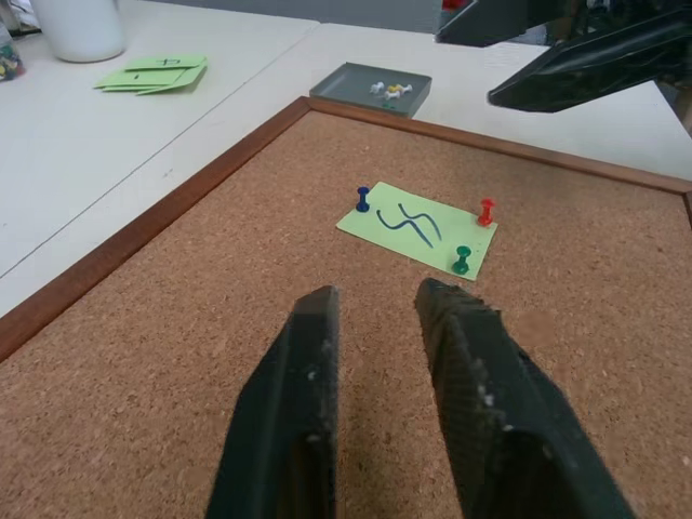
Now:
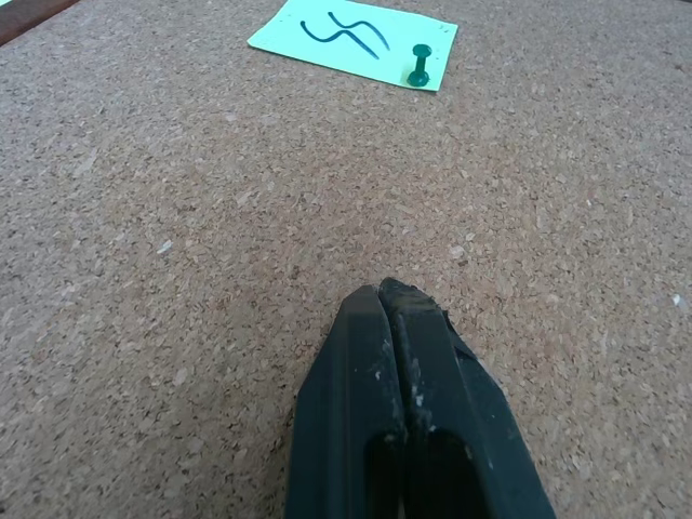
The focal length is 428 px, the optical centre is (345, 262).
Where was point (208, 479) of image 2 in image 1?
out of view
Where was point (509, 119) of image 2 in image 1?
[533, 299]
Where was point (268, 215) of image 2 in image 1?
[361, 388]
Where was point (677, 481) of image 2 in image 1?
out of view
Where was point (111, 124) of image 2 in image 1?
[234, 308]
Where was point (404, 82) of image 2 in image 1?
[450, 269]
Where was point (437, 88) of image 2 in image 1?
[475, 277]
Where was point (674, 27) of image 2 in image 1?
[651, 215]
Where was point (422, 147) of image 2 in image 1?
hidden
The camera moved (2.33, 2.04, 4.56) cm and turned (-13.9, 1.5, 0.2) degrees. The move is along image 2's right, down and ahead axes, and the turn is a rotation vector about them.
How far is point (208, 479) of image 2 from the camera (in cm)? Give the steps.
Match in image 1: out of view, so can't triangulate
Depth ≈ 8.2 cm
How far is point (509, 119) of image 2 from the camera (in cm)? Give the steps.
Match in image 1: (533, 299)
Lens distortion: small
With the camera's turn undone = (533, 299) rotated by (13.9, -1.5, -0.2) degrees = (521, 194)
Shift in y = 194 - 119 = 75 px
Pixels from centre = 194 - 262 = -68 px
Depth = (focal length * move down - pixels from centre * move ahead) / shift = (428 * 2.04 - (-68) * 4.56) / 75 = (873.12 - (-310.08)) / 75 = 1183.2 / 75 = 15.8 cm
